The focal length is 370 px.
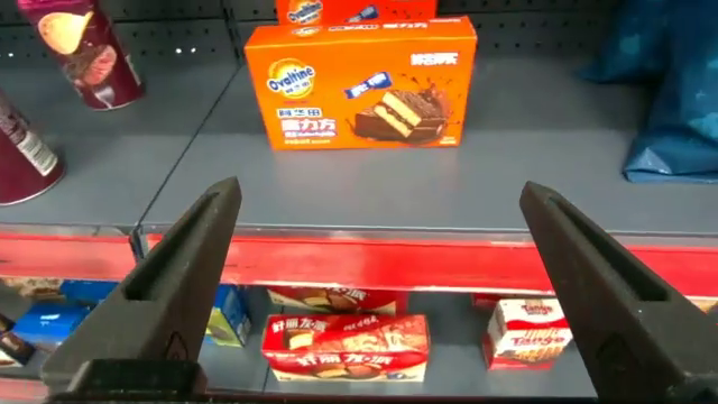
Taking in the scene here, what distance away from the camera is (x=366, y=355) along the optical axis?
52.9 centimetres

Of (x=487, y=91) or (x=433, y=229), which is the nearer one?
(x=433, y=229)

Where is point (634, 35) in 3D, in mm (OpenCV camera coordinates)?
(284, -171, 383)

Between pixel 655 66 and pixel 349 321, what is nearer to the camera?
pixel 655 66

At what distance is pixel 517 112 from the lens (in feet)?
1.233

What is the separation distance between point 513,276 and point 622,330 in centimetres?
21.8

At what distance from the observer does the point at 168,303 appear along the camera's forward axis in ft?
0.246

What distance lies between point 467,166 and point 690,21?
0.228m

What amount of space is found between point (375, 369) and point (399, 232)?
364 millimetres

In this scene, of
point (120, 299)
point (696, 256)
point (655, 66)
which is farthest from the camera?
point (655, 66)

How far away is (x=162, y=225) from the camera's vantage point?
0.939 ft

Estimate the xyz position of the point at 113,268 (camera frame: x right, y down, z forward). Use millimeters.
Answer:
(-201, 56, 302)

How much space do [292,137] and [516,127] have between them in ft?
0.702

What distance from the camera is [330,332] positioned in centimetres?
53.9

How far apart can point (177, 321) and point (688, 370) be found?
96 mm

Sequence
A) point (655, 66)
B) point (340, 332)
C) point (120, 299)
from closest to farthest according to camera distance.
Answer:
point (120, 299) < point (655, 66) < point (340, 332)

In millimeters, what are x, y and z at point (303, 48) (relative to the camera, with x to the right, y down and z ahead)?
(-42, -114, 278)

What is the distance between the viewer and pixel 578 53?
1.541 feet

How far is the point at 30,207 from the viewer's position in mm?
306

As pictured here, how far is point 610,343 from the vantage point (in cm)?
7.9

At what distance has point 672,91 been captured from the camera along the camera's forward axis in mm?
313

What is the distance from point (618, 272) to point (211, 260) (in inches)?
3.89
